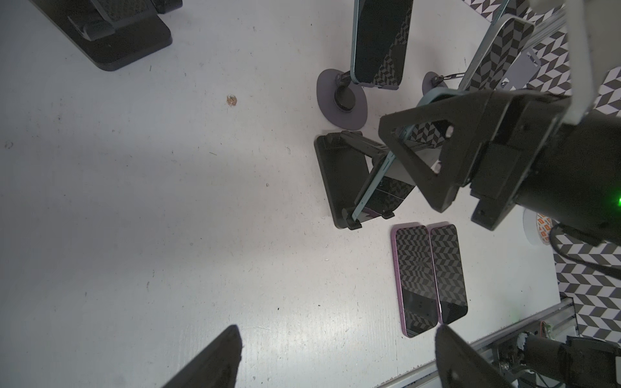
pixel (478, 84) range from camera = 24.9 cm
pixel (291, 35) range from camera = 28.5 cm
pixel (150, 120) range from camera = 20.1 cm
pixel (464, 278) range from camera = 37.8 cm
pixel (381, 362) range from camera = 28.7 cm
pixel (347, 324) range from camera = 27.0 cm
